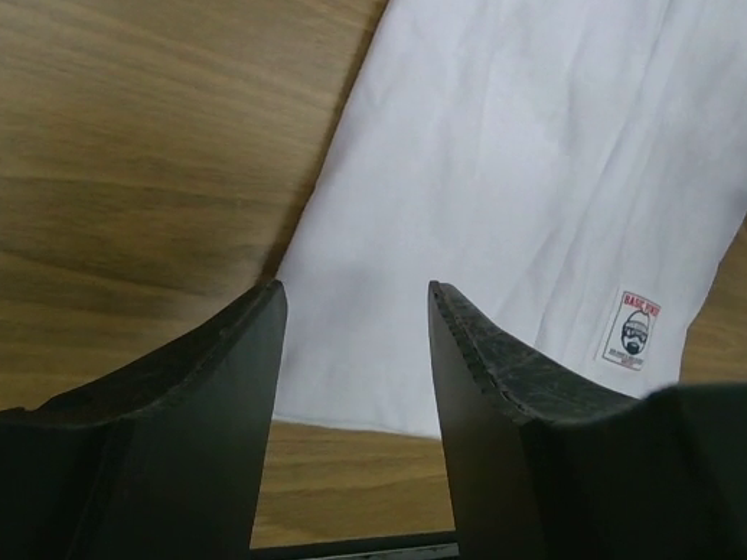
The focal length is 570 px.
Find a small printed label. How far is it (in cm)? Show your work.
Location: (630, 329)
Edges: (620, 364), (641, 298)
Apparent span = √((641 − 620)² + (364 − 298)²) = 69 px
True span ≈ 3.5 cm
Distance = focal length × true span ÷ apparent span = 570 × 3.5 ÷ 69 = 28.9 cm
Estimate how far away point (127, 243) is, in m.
0.165
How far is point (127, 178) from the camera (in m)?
0.161
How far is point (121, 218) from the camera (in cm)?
16.3
